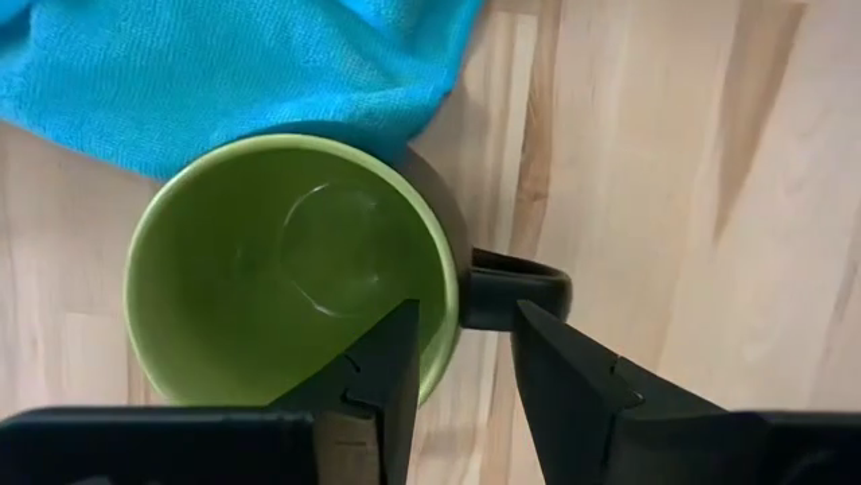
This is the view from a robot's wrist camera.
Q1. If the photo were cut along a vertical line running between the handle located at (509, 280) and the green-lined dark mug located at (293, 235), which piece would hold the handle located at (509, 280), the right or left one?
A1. right

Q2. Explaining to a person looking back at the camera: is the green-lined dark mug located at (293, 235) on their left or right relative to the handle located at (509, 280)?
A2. right

